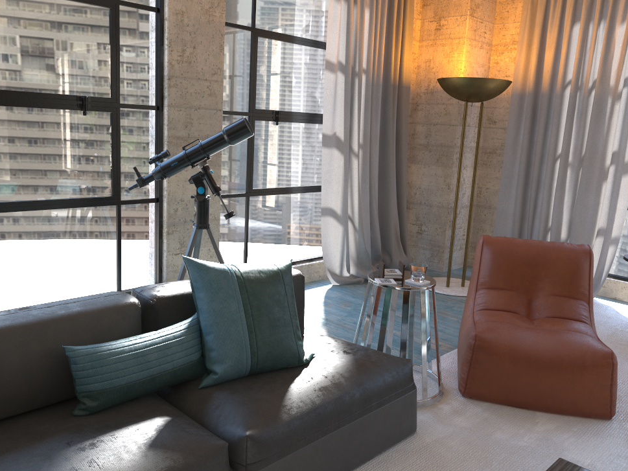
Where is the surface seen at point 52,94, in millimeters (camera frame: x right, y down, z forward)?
(-1526, -821, 3349)

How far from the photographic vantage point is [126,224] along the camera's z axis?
3.84 metres

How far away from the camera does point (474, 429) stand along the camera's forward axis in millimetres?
2733

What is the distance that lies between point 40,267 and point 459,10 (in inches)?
166

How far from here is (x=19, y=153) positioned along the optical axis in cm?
328

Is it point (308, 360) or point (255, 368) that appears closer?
point (255, 368)

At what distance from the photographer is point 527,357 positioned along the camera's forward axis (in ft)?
9.60

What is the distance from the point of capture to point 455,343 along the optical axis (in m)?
3.85

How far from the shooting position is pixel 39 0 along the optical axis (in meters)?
3.22

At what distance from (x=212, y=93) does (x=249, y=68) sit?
0.46 meters

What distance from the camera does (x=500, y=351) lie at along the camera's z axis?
9.69 ft

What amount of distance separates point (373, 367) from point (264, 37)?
289cm

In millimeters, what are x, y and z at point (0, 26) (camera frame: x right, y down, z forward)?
(-1698, -1133, 3102)

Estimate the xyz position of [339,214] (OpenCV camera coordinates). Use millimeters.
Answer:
(225, -186, 4991)

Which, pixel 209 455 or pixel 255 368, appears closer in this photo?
pixel 209 455

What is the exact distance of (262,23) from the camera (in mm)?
4359

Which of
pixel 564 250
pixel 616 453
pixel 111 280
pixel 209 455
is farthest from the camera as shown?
pixel 111 280

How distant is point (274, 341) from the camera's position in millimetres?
2304

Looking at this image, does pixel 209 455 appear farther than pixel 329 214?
No

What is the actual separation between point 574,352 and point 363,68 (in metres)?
3.02

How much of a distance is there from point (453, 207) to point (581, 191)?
1.19 meters

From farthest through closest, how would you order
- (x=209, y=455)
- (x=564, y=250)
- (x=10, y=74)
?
1. (x=564, y=250)
2. (x=10, y=74)
3. (x=209, y=455)

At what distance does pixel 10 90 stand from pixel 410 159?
3.81m
